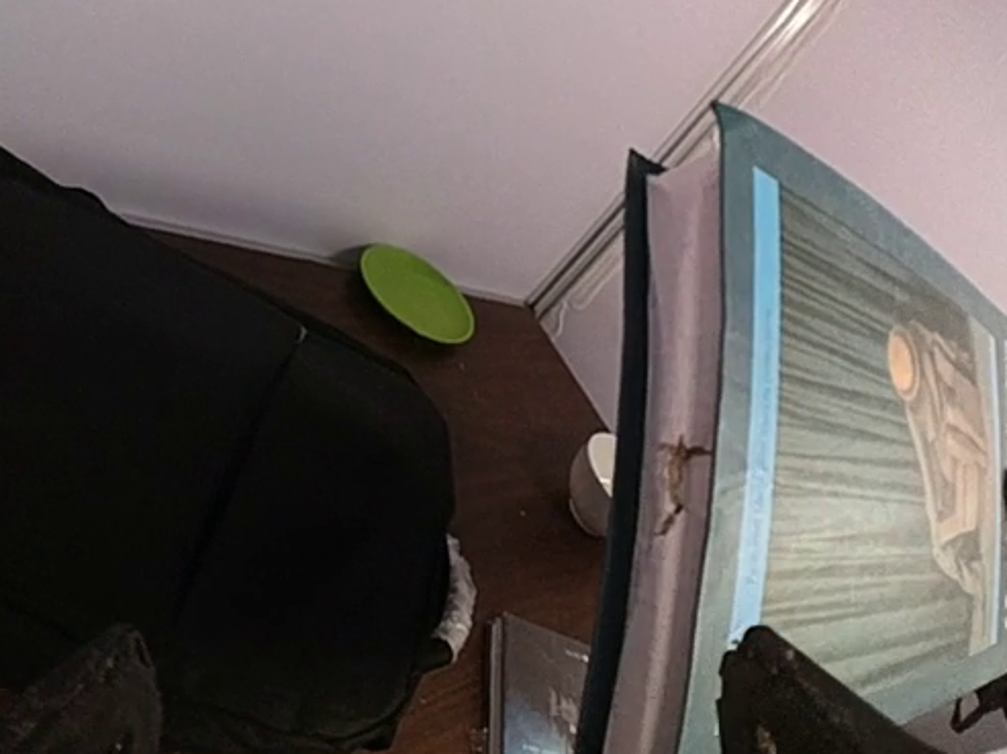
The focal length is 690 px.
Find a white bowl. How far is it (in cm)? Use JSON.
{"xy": [595, 460], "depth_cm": 67.5}
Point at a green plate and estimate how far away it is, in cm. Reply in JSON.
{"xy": [405, 283], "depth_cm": 78.8}
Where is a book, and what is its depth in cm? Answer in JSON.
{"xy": [818, 426], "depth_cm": 15.8}
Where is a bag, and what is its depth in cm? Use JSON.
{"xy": [41, 430], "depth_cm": 26.5}
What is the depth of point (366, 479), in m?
0.336
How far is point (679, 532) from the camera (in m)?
0.138
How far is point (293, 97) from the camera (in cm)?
60.1
